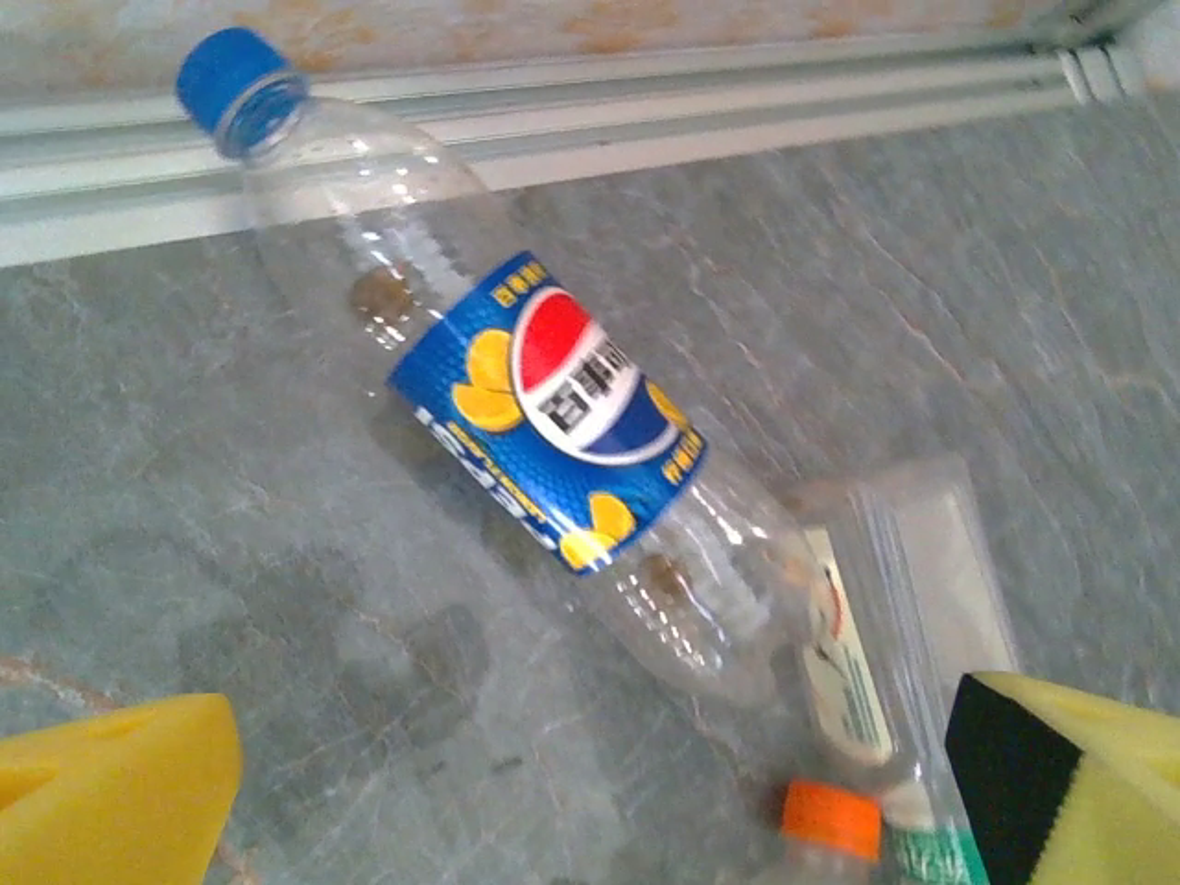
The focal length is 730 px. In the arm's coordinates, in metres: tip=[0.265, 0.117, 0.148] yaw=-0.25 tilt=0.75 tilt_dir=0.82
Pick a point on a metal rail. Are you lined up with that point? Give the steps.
Metal rail: at (609, 115)
Going straight down, the gripper lands at: (411, 639)
Error right in the picture ≈ 0.076 m
Error up in the picture ≈ 0.207 m
Picture right, in the arm's axes = (cos(yaw), sin(yaw)) = (cos(-0.25), sin(-0.25)) = (0.969, -0.247)
Picture up, in the arm's axes = (-sin(yaw), cos(yaw)) = (0.247, 0.969)
Move = error right × picture right + error up × picture up = 0.076 × (0.969, -0.247) + 0.207 × (0.247, 0.969) = (0.125, 0.182) m
Goal = tip + move = (0.265, 0.117) + (0.125, 0.182) = (0.390, 0.299) m
Distance to move = √(0.125² + 0.182²) = 0.221 m
Lined up (within 0.02 m)? 0.221 ≥ 0.02, so no
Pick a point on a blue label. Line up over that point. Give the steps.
Blue label: at (548, 412)
Going straight down, the gripper lands at: (411, 639)
Error right in the picture ≈ 0.023 m
Error up in the picture ≈ 0.061 m
Picture right, in the arm's axes = (cos(yaw), sin(yaw)) = (cos(-0.25), sin(-0.25)) = (0.969, -0.247)
Picture up, in the arm's axes = (-sin(yaw), cos(yaw)) = (0.247, 0.969)
Move = error right × picture right + error up × picture up = 0.023 × (0.969, -0.247) + 0.061 × (0.247, 0.969) = (0.037, 0.053) m
Goal = tip + move = (0.265, 0.117) + (0.037, 0.053) = (0.302, 0.170) m
Distance to move = √(0.037² + 0.053²) = 0.065 m
Lined up already (within 0.02 m)? 0.065 ≥ 0.02, so no
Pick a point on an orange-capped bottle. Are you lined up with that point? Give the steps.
Orange-capped bottle: at (828, 815)
Going straight down, the gripper lands at: (411, 639)
Error right in the picture ≈ 0.127 m
Error up in the picture ≈ -0.057 m
Picture right, in the arm's axes = (cos(yaw), sin(yaw)) = (cos(-0.25), sin(-0.25)) = (0.969, -0.247)
Picture up, in the arm's axes = (-sin(yaw), cos(yaw)) = (0.247, 0.969)
Move = error right × picture right + error up × picture up = 0.127 × (0.969, -0.247) + (-0.057) × (0.247, 0.969) = (0.109, -0.087) m
Goal = tip + move = (0.265, 0.117) + (0.109, -0.087) = (0.374, 0.030) m
Distance to move = √(0.109² + (-0.087)²) = 0.139 m
Lined up (within 0.02 m)? 0.139 ≥ 0.02, so no
